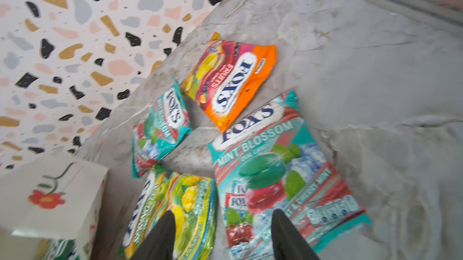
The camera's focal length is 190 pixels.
[request] Which vertical rule-of-thirds line is the bag located at (161, 128) nearer to: right or left?
[reply] Left.
[request] On which side should I place a label so it stays clear of the bag located at (161, 128), left or right?
[reply] Right.
